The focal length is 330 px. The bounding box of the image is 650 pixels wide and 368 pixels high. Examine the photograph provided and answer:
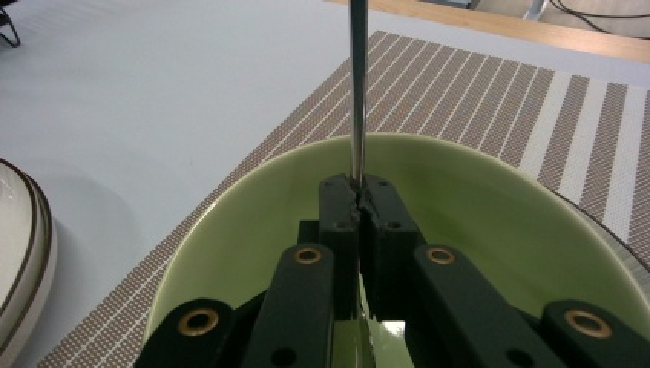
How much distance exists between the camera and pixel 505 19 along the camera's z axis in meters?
0.335

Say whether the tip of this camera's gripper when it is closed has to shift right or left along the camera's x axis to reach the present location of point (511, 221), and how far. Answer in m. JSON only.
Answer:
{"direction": "right", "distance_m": 0.052}

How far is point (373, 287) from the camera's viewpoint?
77 mm

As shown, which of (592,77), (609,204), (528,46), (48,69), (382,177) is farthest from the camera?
(48,69)

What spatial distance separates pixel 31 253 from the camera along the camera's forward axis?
14.2 centimetres

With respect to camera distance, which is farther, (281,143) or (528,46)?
(528,46)

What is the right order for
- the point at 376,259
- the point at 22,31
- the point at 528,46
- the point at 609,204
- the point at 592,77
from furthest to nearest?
1. the point at 22,31
2. the point at 528,46
3. the point at 592,77
4. the point at 609,204
5. the point at 376,259

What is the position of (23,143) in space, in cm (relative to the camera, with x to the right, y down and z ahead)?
(-22.9, -3.0, 25.2)

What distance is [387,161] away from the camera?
109 millimetres

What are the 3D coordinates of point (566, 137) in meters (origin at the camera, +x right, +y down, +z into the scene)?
(0.154, -0.029, 0.210)

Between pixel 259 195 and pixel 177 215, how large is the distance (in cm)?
10.3

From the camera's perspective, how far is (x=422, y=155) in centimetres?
11.9

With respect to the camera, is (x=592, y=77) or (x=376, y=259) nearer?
(x=376, y=259)

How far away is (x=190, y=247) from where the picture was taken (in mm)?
102

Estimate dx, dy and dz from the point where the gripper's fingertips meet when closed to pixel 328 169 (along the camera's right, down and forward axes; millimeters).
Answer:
(-7, -11, 0)

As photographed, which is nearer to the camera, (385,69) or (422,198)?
(422,198)

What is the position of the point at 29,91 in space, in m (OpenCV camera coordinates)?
(-0.265, -0.083, 0.298)

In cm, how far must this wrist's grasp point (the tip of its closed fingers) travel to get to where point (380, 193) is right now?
2.8

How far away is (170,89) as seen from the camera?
28.0 cm

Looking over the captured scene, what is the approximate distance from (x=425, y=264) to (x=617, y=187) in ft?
0.613

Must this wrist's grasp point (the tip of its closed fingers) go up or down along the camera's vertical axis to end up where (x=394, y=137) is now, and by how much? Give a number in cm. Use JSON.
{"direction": "up", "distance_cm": 2.2}

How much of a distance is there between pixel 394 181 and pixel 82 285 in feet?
0.562

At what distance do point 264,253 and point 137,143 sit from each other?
0.576 ft

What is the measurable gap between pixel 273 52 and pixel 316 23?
0.063 m

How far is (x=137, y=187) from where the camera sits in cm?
21.4

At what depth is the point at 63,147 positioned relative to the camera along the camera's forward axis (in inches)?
9.65

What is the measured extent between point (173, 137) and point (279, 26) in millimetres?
167
